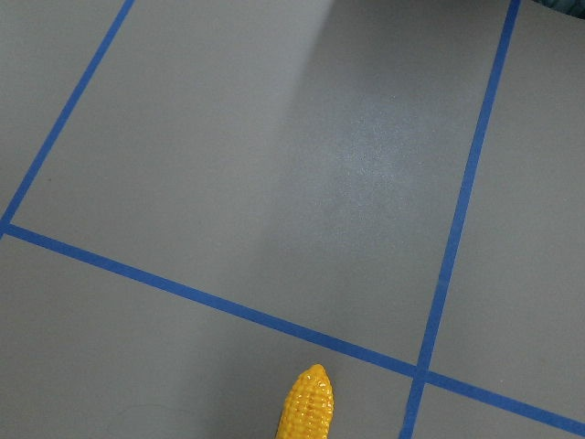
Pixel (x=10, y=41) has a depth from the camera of 45 centimeters.
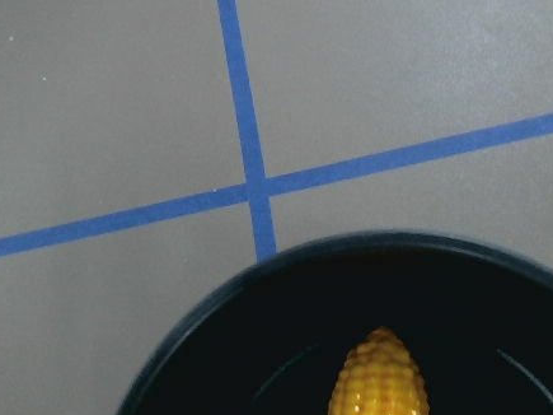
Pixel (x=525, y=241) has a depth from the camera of 25 centimeters.
